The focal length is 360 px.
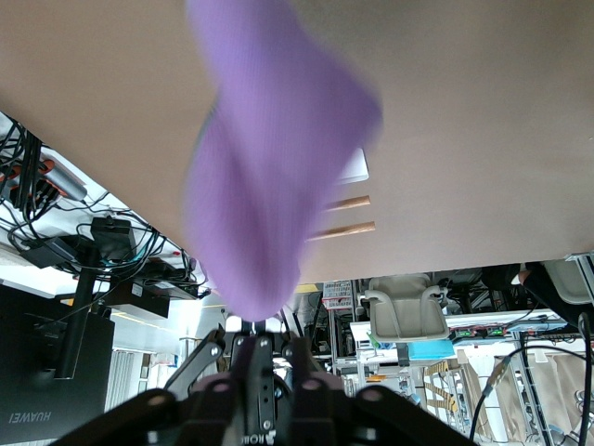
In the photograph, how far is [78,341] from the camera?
2.958ft

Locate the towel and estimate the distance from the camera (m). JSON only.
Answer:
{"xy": [269, 166], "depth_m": 0.203}

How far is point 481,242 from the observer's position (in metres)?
0.946

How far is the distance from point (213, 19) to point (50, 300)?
964 millimetres

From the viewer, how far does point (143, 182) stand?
0.666 meters

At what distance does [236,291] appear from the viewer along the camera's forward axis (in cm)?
19.7

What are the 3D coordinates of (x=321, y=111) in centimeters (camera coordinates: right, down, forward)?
(1.3, -6.8, 21.6)

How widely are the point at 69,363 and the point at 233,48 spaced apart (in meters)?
0.949

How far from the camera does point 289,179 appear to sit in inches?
8.09

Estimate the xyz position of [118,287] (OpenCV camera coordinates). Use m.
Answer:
(-0.547, 0.191, 1.079)

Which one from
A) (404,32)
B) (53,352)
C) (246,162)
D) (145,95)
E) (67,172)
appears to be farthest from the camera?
(53,352)

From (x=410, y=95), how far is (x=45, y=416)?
1.034 m

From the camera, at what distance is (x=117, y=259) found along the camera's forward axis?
94.9cm

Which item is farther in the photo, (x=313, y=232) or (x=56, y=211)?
(x=56, y=211)

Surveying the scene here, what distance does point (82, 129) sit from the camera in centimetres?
53.5

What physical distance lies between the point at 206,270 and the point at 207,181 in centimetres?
5.0

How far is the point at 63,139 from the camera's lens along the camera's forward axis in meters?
0.554

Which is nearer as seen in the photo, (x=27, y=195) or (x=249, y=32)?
(x=249, y=32)
